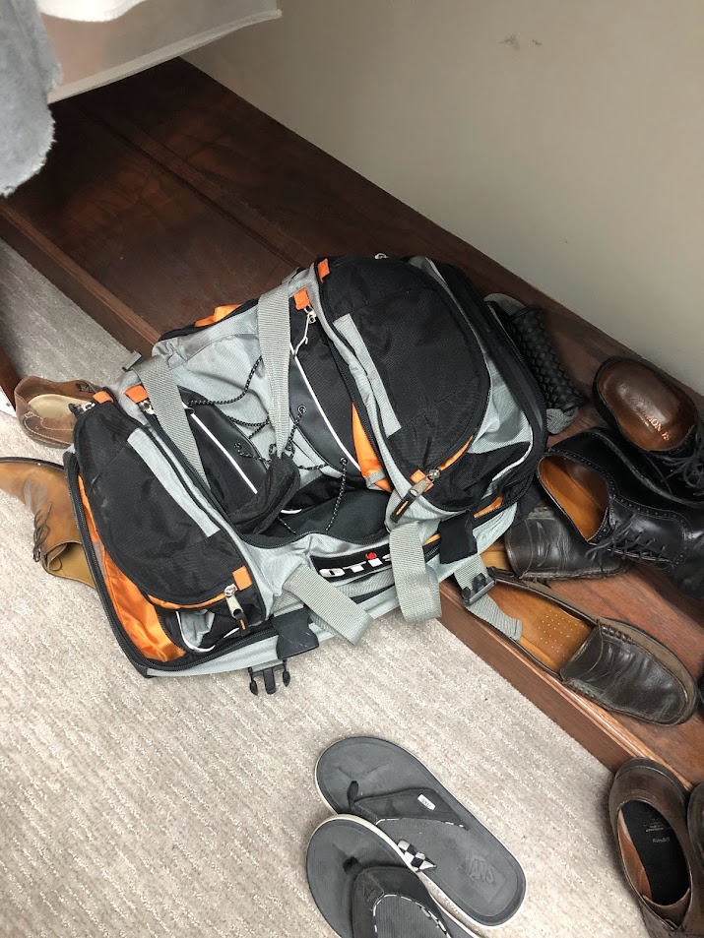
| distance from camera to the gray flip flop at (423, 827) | 42.4 in |
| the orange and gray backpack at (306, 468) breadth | 15.2 in |
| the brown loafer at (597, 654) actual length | 10.9 in |
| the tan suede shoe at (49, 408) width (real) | 3.9 in |
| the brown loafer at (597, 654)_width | 3.4 in |
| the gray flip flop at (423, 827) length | 10.6 in |
